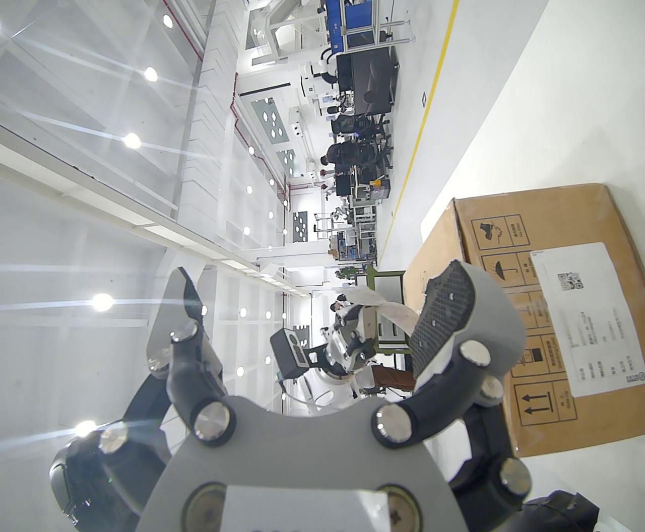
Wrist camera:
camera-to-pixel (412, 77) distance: 8.9 ft
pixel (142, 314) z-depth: 13.4 ft
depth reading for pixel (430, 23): 6.6 ft
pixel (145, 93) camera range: 12.5 ft
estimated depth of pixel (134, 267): 13.1 ft
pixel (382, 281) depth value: 7.3 ft
